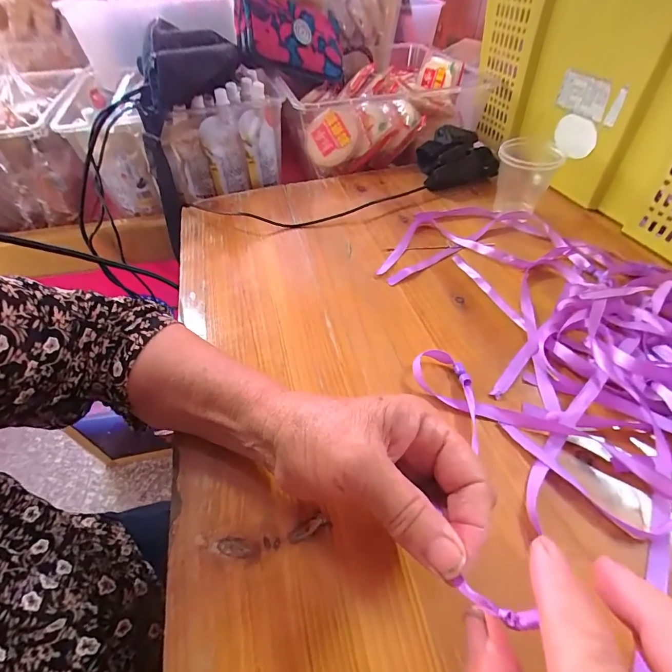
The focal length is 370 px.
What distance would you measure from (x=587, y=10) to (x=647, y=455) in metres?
0.51

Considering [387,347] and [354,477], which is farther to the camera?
[387,347]

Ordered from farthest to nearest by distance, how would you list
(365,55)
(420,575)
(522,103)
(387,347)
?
(365,55) > (522,103) > (387,347) > (420,575)

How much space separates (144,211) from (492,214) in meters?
0.50

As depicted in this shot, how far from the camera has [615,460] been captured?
24.6 centimetres

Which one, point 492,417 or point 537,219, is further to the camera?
point 537,219

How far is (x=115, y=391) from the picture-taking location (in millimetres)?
266

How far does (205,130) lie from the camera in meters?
0.51

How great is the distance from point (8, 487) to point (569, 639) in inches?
12.06

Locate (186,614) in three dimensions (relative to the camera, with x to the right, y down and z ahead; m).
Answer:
(-0.085, 0.158, 0.208)

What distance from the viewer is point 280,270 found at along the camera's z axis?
404 millimetres

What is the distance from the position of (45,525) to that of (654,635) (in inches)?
13.61

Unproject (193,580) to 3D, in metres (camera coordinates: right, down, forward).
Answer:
(-0.085, 0.145, 0.218)

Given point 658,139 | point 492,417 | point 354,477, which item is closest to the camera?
point 354,477

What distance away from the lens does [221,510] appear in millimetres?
241

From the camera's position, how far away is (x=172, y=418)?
0.26 metres

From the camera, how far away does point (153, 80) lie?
0.47 meters

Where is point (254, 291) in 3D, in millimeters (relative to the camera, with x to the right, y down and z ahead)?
(-85, -46, 380)

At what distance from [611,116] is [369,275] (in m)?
0.32

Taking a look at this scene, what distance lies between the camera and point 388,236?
433mm

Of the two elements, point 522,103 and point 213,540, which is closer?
point 213,540

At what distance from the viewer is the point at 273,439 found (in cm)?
19.0

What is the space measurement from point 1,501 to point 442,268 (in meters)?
0.41
